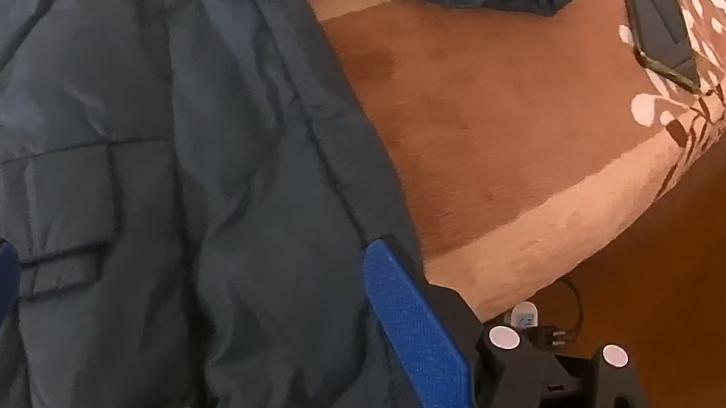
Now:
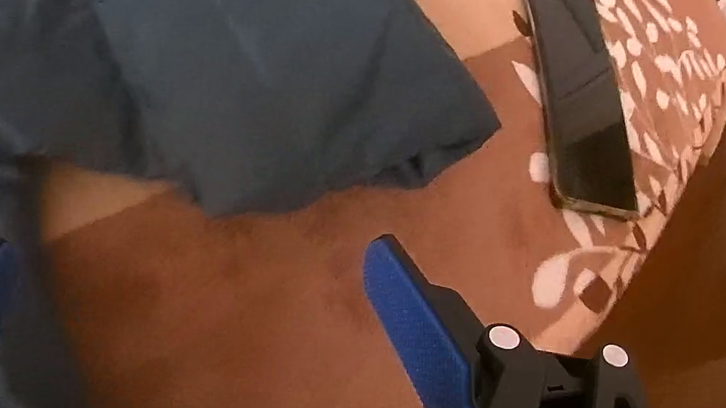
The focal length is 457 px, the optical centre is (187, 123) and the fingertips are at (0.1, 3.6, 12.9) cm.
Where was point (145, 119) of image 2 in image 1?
out of view
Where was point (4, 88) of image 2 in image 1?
out of view
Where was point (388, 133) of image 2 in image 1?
out of view
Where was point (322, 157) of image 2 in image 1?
out of view
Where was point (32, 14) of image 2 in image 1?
out of view
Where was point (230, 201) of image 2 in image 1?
out of view
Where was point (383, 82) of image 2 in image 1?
out of view
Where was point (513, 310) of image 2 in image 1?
[622, 121]
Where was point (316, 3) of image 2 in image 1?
out of view
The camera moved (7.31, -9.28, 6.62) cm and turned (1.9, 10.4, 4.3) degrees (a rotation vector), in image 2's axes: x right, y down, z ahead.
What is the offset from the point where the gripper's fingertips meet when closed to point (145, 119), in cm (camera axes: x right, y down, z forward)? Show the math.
Same point in image 1: out of view, so can't triangulate
Depth by eye ≈ 17.4 cm
Right of the camera = (x - centre x) × depth / focal length = (145 - 187) × 17.4 / 457 = -1.6 cm
Down from the camera = (y - centre y) × depth / focal length = (119 - 123) × 17.4 / 457 = -0.2 cm
Offset = (right, down, depth) - fingertips = (-1.6, -0.2, 17.4) - (0.1, 3.6, 12.9) = (-1.7, -3.8, 4.5) cm
Between the fingers? no
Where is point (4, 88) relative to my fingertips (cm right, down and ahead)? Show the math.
Same point in image 1: out of view, so can't triangulate
Depth by eye ≈ 16.9 cm
Right of the camera ≈ -7.2 cm
Down from the camera ≈ -1.3 cm
Offset = (right, down, depth) - fingertips = (-7.2, -1.3, 16.9) - (0.1, 3.6, 12.9) = (-7.3, -4.9, 4.0) cm
Between the fingers? no
